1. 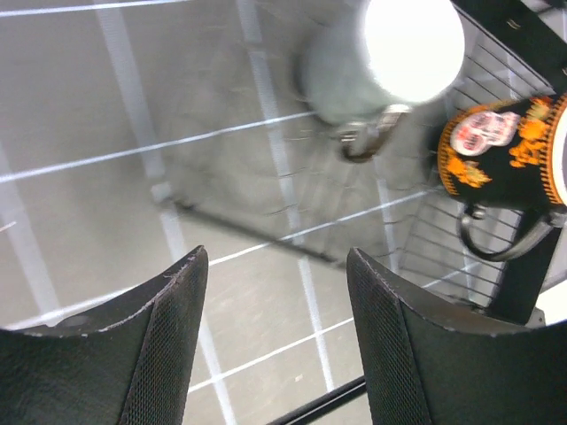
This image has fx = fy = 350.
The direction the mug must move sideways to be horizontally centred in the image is left.
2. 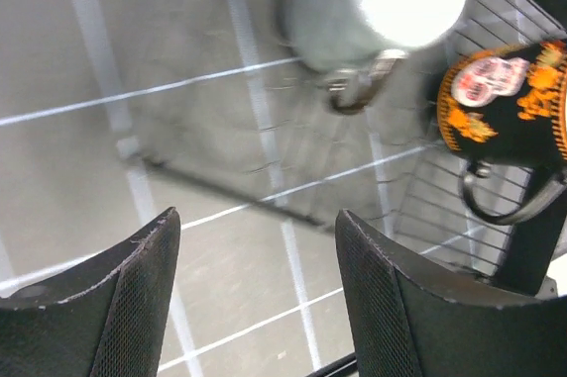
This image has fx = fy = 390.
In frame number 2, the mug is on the right.
